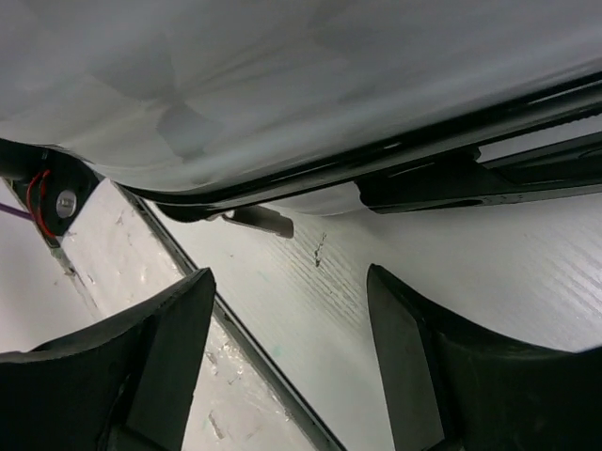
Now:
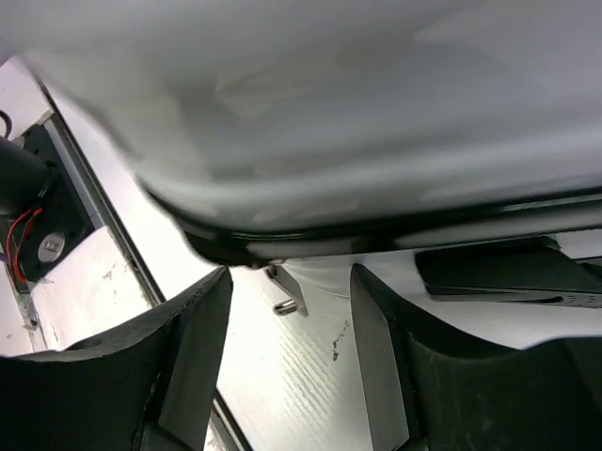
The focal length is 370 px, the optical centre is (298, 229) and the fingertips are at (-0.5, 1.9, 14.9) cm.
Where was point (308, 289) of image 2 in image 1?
[288, 214]
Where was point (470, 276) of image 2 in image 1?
[401, 193]
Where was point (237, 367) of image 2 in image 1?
[239, 283]
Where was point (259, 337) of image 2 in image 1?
[252, 257]
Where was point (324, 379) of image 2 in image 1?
[310, 282]
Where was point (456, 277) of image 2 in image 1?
[392, 193]
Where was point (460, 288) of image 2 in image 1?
[395, 202]
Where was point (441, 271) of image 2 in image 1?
[377, 191]
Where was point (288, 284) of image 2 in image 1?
[267, 215]
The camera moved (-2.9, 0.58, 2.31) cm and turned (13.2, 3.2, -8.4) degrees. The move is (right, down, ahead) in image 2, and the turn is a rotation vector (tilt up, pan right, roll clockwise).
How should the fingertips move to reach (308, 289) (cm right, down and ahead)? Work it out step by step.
In image 1: (288, 214)
Lens distortion: small
Without the rotation = (288, 214) rotated by (-13.2, -3.2, 8.4) degrees = (263, 297)
Disparity in x = 263 − 308 = -45 px
Pixels from centre = 263 − 298 = -35 px
Depth = (focal length × move right − pixels from centre × move ahead) ÷ disparity = (370 × (-2.9) − (-35) × 2.31) ÷ (-45) = (-1073 − (-80.85)) ÷ (-45) = -992.15 ÷ (-45) = 22.0 cm
Right of the camera = (x − centre x) × depth ÷ focal length = (308 − 298) × 22.0 ÷ 370 = 0.6 cm
Down from the camera = (y − centre y) × depth ÷ focal length = (289 − 229) × 22.0 ÷ 370 = 3.6 cm
From the fingertips = (right, down, depth) − fingertips = (0.6, 3.6, 22.0) − (-0.5, 1.9, 14.9) = (1.1, 1.7, 7.1) cm
If I closed now, would that point be between the fingertips? no
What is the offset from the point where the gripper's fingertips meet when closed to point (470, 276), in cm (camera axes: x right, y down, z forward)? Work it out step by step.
In image 1: (401, 193)
Lens distortion: small
Without the rotation = (401, 193) rotated by (-13.2, -3.2, 8.4) degrees = (378, 292)
Disparity in x = 378 − 470 = -92 px
Pixels from centre = 378 − 298 = 80 px
Depth = (focal length × move right − pixels from centre × move ahead) ÷ disparity = (370 × (-2.9) − 80 × 2.31) ÷ (-92) = (-1073 − 184.8) ÷ (-92) = -1257.8 ÷ (-92) = 13.7 cm
Right of the camera = (x − centre x) × depth ÷ focal length = (470 − 298) × 13.7 ÷ 370 = 6.4 cm
Down from the camera = (y − centre y) × depth ÷ focal length = (276 − 229) × 13.7 ÷ 370 = 1.7 cm
From the fingertips = (right, down, depth) − fingertips = (6.4, 1.7, 13.7) − (-0.5, 1.9, 14.9) = (6.9, -0.2, -1.2) cm
If I closed now, would that point be between the fingertips? no
